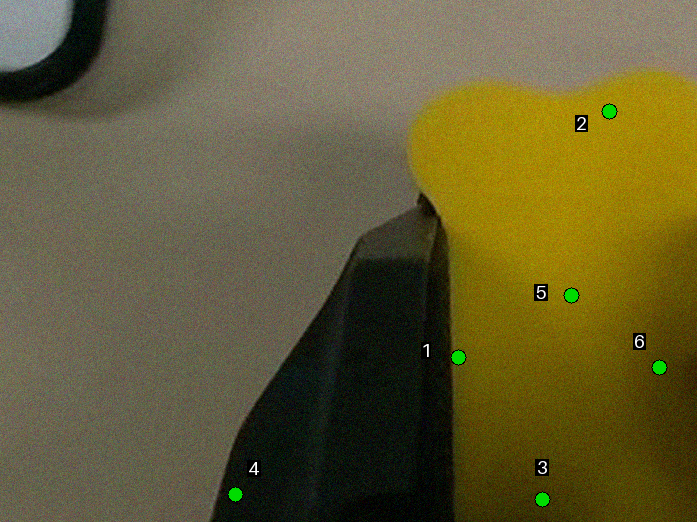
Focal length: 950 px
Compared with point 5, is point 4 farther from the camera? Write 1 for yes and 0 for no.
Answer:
0
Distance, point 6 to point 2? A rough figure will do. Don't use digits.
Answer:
one inch
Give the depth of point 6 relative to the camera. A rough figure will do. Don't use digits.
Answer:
three inches
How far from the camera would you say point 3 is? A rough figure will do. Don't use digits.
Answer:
three inches
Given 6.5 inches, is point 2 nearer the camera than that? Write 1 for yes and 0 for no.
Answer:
1
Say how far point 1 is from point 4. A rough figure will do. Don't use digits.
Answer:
one inch
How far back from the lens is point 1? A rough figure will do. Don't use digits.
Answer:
three inches
